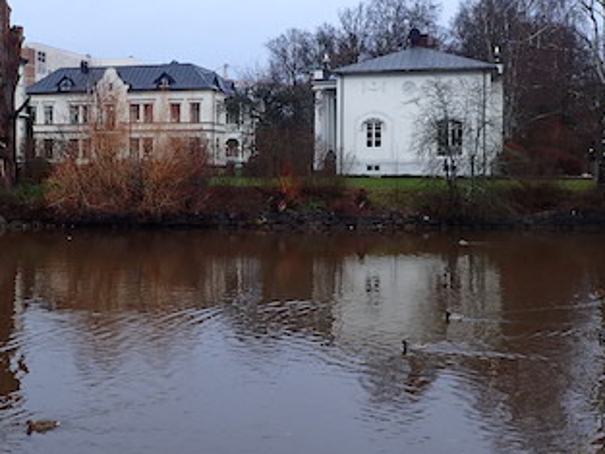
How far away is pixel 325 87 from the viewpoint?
50.5m

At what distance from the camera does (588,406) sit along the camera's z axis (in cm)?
1287

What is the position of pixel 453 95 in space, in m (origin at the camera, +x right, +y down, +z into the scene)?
(7.10, -6.25, 44.90)

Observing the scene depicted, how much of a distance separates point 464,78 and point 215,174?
12.8m

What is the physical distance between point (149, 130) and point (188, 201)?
399 centimetres

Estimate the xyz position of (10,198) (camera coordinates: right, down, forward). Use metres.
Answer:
(-13.12, -1.28, 40.99)

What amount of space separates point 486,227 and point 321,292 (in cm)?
1903

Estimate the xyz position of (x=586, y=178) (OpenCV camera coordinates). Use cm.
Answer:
(1302, -227, 4457)

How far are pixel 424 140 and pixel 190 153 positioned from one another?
11176 mm

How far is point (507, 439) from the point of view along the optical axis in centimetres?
1140

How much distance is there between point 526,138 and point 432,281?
2812 centimetres

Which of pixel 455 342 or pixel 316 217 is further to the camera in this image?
pixel 316 217

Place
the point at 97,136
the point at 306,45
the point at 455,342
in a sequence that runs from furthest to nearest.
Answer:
the point at 306,45
the point at 97,136
the point at 455,342

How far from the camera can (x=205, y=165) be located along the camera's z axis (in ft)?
137

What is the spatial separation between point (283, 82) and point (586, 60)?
66.7 feet

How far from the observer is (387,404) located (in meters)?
12.8

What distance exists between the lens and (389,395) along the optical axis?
1331cm

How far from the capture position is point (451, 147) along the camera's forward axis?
42197 millimetres

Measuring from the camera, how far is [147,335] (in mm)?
17174

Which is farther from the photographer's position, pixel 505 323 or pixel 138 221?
pixel 138 221

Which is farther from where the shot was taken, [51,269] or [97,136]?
[97,136]

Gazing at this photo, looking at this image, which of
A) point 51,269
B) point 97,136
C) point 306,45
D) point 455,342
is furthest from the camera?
point 306,45

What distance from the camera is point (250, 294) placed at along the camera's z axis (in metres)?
22.4
